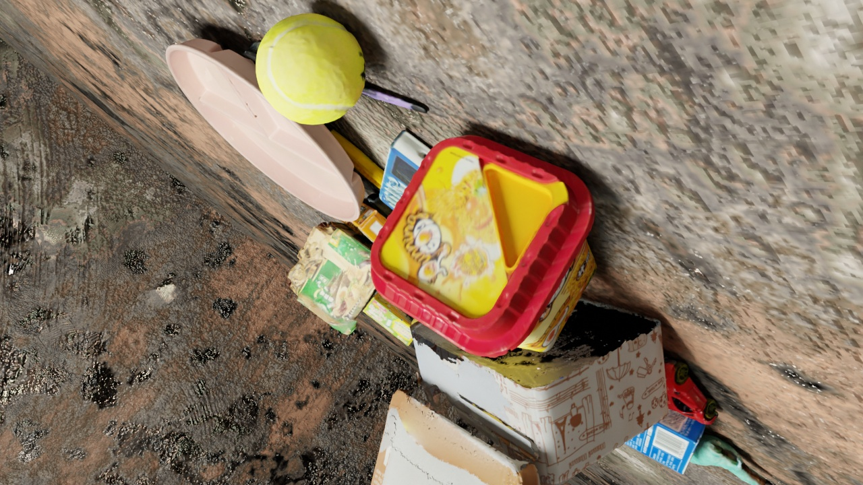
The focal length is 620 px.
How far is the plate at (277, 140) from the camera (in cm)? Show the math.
Edges: (167, 48), (359, 216)
Physical span ~ 24.5 cm
Span in the image = sqrt((359 - 167)**2 + (216 - 48)**2) = 255 px
Depth = focal length * physical span / span in the image = 620 * 24.5 / 255 = 59.6 cm
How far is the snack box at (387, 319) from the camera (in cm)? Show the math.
Edges: (366, 305), (412, 341)
Physical span ~ 9.3 cm
Span in the image = sqrt((412 - 366)**2 + (341 - 305)**2) = 58 px
Depth = focal length * physical span / span in the image = 620 * 9.3 / 58 = 99.4 cm
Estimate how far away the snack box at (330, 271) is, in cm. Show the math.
Edges: (355, 232), (311, 311)
Physical span ~ 12.3 cm
Span in the image = sqrt((355 - 311)**2 + (311 - 232)**2) = 90 px
Depth = focal length * physical span / span in the image = 620 * 12.3 / 90 = 84.7 cm
